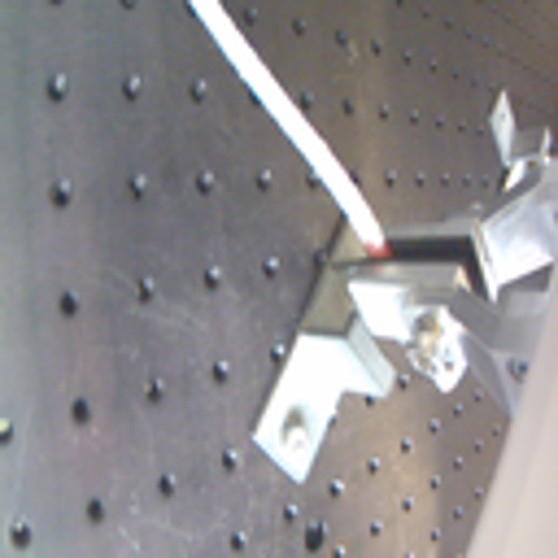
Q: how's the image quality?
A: It's soft and low-res, with some bright parts blown out.
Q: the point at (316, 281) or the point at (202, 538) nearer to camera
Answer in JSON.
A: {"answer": "point at (202, 538)"}
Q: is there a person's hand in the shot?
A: no, no hand visible
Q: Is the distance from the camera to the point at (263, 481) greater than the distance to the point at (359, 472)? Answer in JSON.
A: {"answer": false}
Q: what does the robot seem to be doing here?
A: Looks like it's working with a white cable or rod at a metal fixture, maybe routing or inserting it.
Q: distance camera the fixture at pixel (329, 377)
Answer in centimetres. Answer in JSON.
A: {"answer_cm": 18.4}
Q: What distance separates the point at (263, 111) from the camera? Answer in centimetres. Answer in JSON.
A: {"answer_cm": 17.1}
